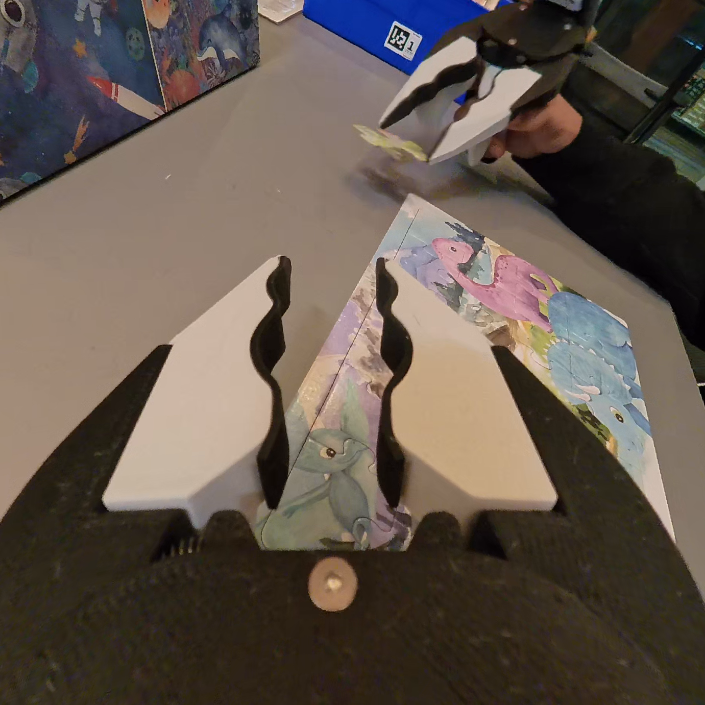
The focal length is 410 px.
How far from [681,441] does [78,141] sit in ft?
1.371

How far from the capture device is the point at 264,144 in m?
0.291

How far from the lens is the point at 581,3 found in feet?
0.894

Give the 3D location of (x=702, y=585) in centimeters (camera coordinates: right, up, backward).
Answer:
(17.8, -11.5, -23.2)

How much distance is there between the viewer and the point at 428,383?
86 mm

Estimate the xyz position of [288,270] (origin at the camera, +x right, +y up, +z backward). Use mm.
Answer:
(-22, 29, -137)

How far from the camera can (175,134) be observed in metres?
0.255

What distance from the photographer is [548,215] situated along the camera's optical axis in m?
0.422

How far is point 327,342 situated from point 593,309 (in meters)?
0.252

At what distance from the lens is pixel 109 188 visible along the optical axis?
211mm

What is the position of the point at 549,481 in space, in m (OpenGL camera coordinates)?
(0.032, -0.020, -0.070)

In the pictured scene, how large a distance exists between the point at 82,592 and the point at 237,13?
0.394m

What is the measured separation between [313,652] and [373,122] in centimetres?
42.9

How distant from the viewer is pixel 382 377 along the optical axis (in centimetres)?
21.8

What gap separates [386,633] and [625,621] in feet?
0.099

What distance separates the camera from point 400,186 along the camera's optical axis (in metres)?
0.336

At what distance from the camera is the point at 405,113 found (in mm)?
294

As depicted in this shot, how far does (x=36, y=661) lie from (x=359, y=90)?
48.7 cm
